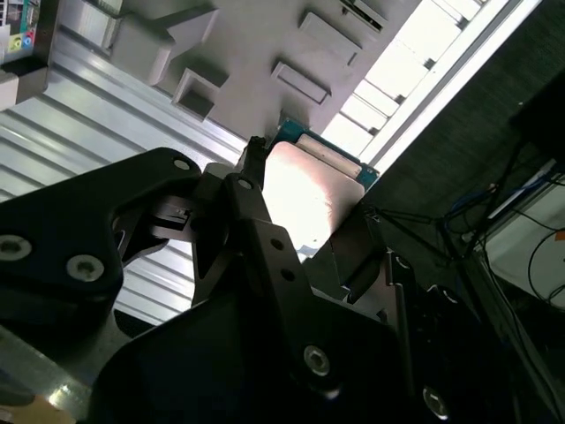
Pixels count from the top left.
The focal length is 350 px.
Along the viewing direction, how far away is pixel column 407, row 237?
Answer: around 1418 millimeters
In three-dimensional space, how far apart are pixel column 463, row 162 and pixel column 434, row 314?
Answer: around 1333 millimeters
Please report the distance between the lens and pixel column 498, row 91.
Answer: around 1108 millimeters
From this vantage point, how far off is pixel column 434, row 314?
Answer: around 93 millimeters
Depth of pixel column 337, row 20 minus depth of pixel column 41, row 291?
Answer: around 245 millimeters
I need to know: is pixel column 463, row 162 over 2000 millimeters from the camera?
Answer: no
